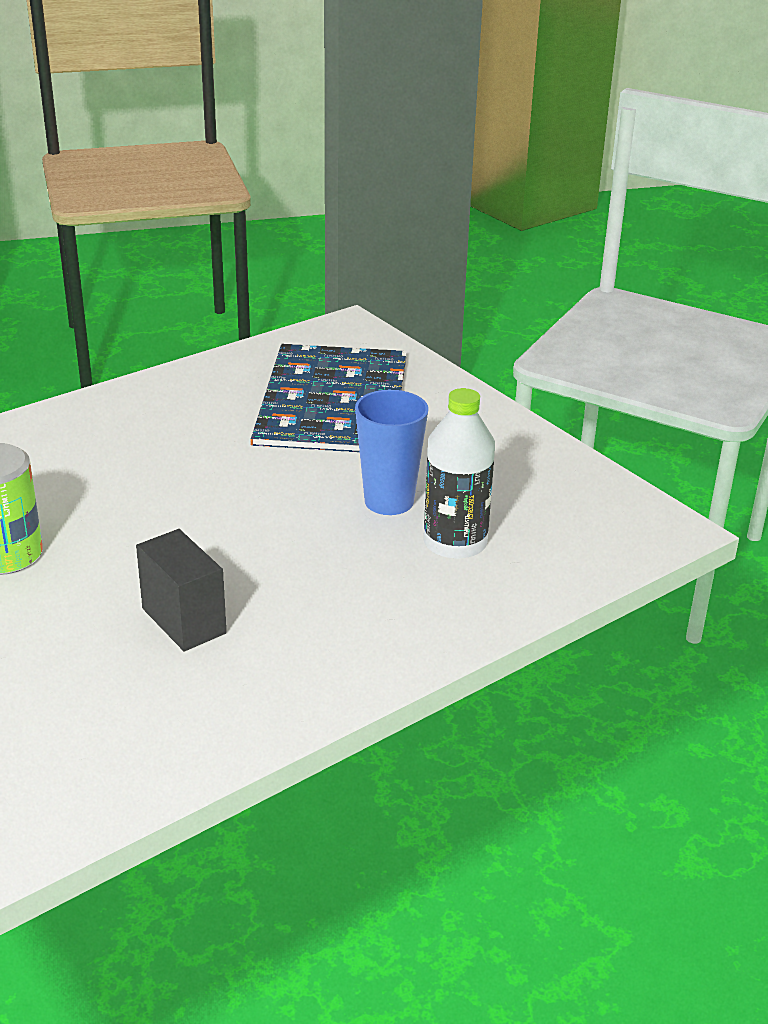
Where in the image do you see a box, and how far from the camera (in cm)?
(182, 589), 117.9 cm

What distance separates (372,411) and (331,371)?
0.26 meters

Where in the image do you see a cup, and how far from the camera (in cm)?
(390,448), 135.0 cm

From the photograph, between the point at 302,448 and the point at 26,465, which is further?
the point at 302,448

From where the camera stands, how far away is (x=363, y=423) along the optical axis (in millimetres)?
1347

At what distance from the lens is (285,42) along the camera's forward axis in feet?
12.60

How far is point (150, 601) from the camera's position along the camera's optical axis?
1.24 meters

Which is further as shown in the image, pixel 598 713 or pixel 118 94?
pixel 118 94

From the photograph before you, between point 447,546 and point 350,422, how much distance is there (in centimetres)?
26.6

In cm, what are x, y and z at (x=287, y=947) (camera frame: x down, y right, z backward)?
(61.5, -13.6, -190.2)

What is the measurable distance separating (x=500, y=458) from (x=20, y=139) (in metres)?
2.75

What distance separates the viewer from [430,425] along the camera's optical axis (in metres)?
1.56

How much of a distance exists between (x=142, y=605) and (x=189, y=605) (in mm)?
89

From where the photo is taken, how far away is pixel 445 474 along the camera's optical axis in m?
1.29

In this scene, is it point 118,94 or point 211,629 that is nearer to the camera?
point 211,629

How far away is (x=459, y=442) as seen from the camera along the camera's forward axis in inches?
50.34

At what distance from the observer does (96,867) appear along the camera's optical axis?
3.349ft

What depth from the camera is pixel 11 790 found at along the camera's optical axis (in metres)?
1.07

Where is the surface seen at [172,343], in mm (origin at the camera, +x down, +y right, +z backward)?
(-429, -538, -3422)
